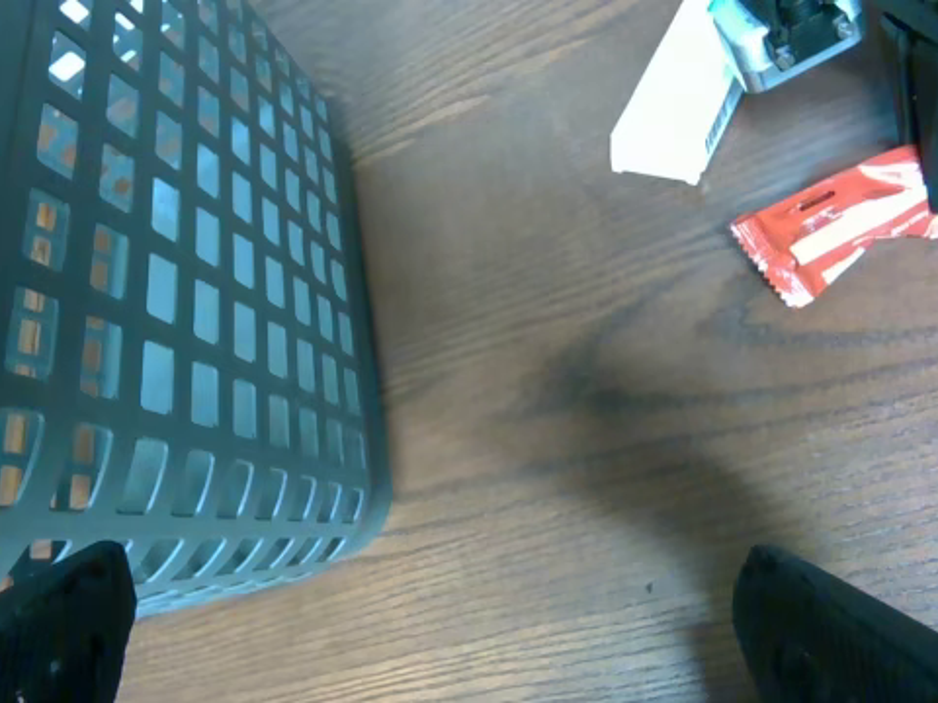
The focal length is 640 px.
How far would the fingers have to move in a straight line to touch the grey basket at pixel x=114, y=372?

approximately 5.9 in

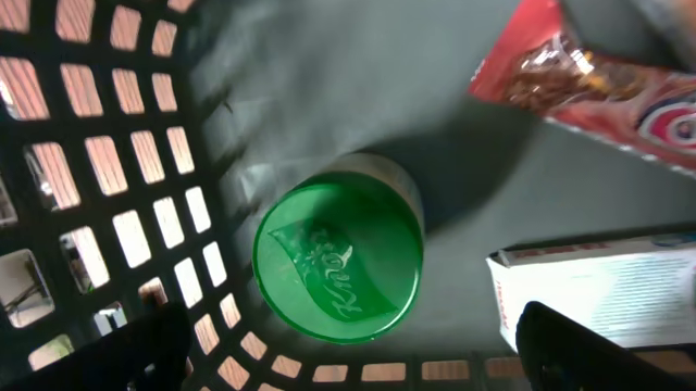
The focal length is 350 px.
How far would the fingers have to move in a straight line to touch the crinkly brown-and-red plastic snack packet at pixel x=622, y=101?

approximately 5.9 in

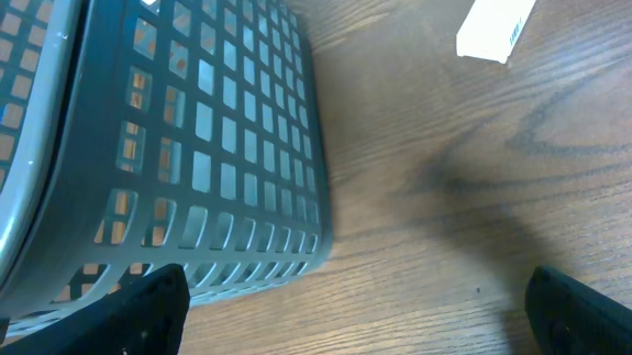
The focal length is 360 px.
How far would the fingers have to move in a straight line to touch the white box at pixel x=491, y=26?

approximately 12.7 in

